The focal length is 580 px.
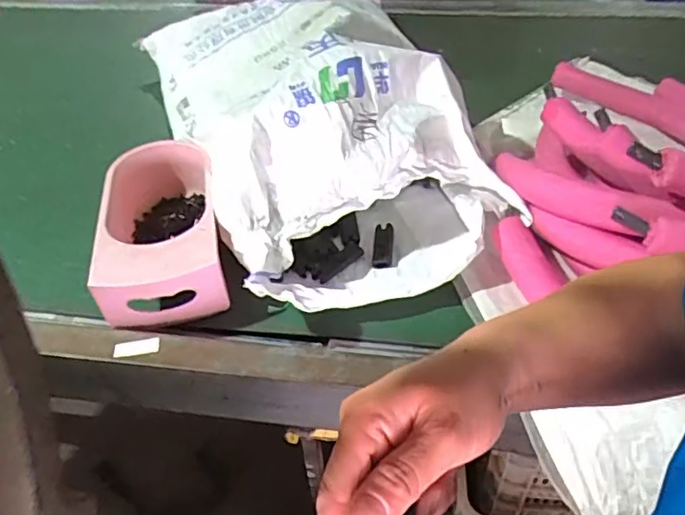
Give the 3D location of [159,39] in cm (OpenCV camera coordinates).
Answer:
(-37.7, -44.8, 118.6)

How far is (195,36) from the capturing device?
1.134 m

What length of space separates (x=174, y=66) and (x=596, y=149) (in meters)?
0.768

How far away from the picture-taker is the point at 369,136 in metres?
0.763

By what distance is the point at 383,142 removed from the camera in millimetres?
760

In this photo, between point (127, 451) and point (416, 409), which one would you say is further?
point (127, 451)

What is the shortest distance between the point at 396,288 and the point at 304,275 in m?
0.134

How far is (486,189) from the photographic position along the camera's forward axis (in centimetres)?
82.3

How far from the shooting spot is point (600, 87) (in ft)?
4.046

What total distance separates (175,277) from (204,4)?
124.1 centimetres

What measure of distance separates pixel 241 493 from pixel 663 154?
1457 millimetres

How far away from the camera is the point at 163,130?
1073 millimetres

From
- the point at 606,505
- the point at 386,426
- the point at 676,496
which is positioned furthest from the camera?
the point at 606,505

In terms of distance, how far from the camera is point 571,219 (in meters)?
0.724

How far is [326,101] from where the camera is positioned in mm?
745

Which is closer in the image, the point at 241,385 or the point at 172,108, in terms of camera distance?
the point at 241,385

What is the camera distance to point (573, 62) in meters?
1.292

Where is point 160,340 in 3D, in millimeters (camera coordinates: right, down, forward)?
(-218, 99, 693)

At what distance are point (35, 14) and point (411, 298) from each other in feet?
4.534

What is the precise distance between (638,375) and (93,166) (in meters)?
0.934

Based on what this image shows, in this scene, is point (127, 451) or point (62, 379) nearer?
point (62, 379)

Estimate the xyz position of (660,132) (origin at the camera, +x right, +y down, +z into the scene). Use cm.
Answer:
(55.0, -21.6, 99.7)

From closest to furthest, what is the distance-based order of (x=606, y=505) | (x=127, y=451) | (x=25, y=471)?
1. (x=25, y=471)
2. (x=606, y=505)
3. (x=127, y=451)
